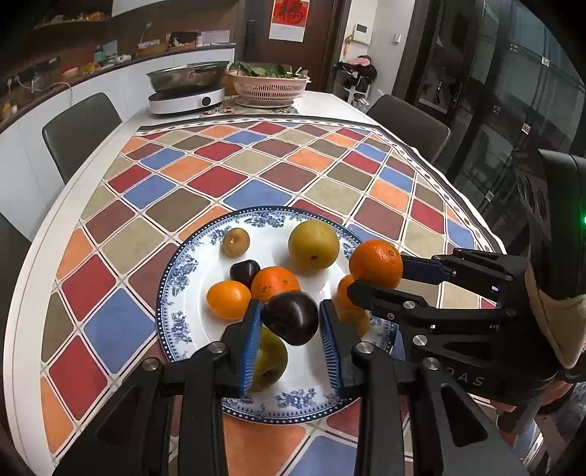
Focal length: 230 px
**Of the two, pixel (327,117) and pixel (253,293), which is closest to the camera?**
pixel (253,293)

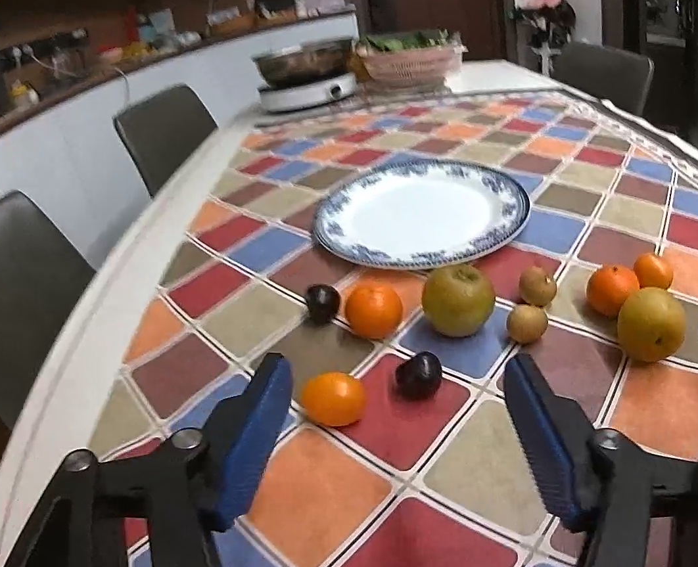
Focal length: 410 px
**Of the two, pixel (510,35) and pixel (689,200), which is closest to the camera?**
pixel (689,200)

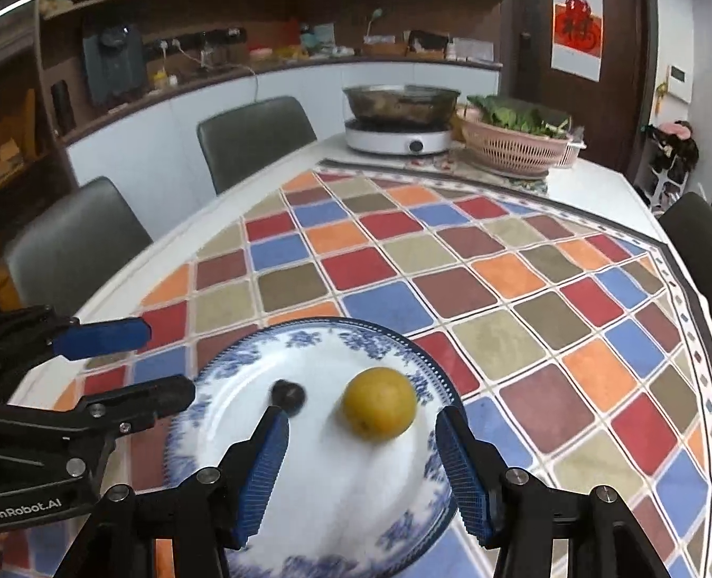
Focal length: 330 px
**Of the two, pixel (277,398) and pixel (202,300), which is closest to the camera?**
pixel (277,398)

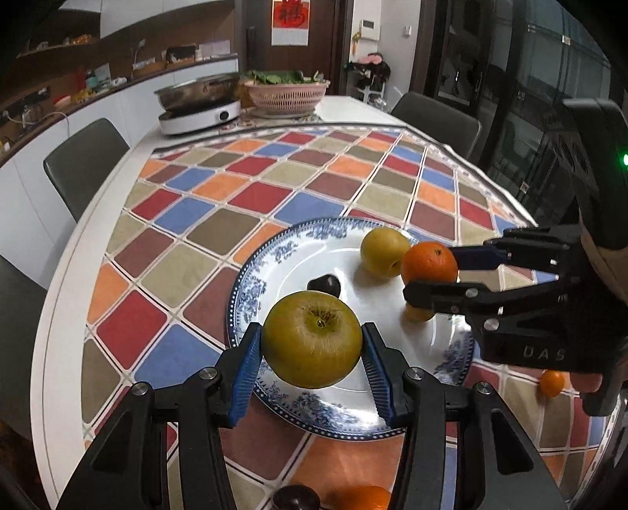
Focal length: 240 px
**Of the two, pixel (221,285) and pixel (290,180), which is closest to the camera?**
pixel (221,285)

